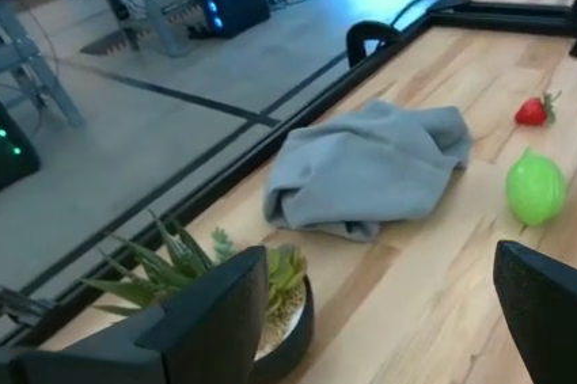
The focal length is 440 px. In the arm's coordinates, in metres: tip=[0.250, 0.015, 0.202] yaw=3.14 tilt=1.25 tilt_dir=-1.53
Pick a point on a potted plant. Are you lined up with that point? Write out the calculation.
Potted plant: at (173, 272)
Going straight down, the gripper lands: below the picture
Offset right in the picture ~ -0.136 m
Offset up in the picture ~ 0.116 m
Picture right, in the arm's axes = (cos(yaw), sin(yaw)) = (cos(3.14), sin(3.14)) = (-1.000, 0.002)
Picture up, in the arm's axes = (-sin(yaw), cos(yaw)) = (-0.002, -1.000)
Move = offset right * picture right + offset up * picture up = -0.136 * (-1.000, 0.002) + 0.116 * (-0.002, -1.000) = (0.136, -0.116) m
Target = tip + move = (0.250, 0.015) + (0.136, -0.116) = (0.386, -0.101) m
Distance to move = sqrt(0.136**2 + (-0.116)**2) = 0.179 m
Lined up (within 0.02 m)? 0.179 >= 0.02, so no
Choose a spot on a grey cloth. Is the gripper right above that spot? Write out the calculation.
Grey cloth: at (363, 167)
Going straight down, the gripper lands: below the picture
Offset right in the picture ~ -0.008 m
Offset up in the picture ~ 0.270 m
Picture right, in the arm's axes = (cos(yaw), sin(yaw)) = (cos(3.14), sin(3.14)) = (-1.000, 0.002)
Picture up, in the arm's axes = (-sin(yaw), cos(yaw)) = (-0.002, -1.000)
Move = offset right * picture right + offset up * picture up = -0.008 * (-1.000, 0.002) + 0.270 * (-0.002, -1.000) = (0.007, -0.270) m
Target = tip + move = (0.250, 0.015) + (0.007, -0.270) = (0.257, -0.255) m
Distance to move = sqrt(0.007**2 + (-0.270)**2) = 0.270 m
Lined up (within 0.02 m)? 0.270 >= 0.02, so no
